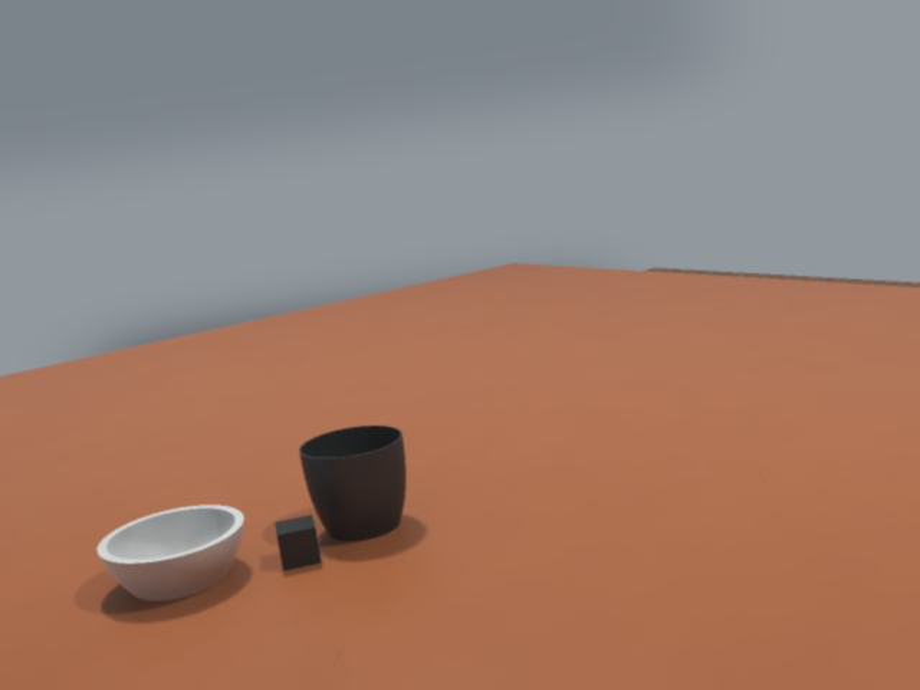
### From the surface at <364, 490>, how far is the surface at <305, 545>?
roughly 0.046 meters

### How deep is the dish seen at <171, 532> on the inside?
roughly 0.027 meters

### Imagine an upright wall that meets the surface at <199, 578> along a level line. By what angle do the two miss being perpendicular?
roughly 60 deg

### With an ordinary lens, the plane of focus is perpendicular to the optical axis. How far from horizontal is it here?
roughly 78 deg

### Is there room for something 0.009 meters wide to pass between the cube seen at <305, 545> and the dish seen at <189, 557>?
yes

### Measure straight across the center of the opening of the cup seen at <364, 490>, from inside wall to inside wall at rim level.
roughly 0.062 meters

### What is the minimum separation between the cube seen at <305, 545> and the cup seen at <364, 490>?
roughly 0.008 meters

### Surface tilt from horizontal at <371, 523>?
roughly 72 deg

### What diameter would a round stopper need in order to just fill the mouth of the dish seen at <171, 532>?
roughly 0.073 meters

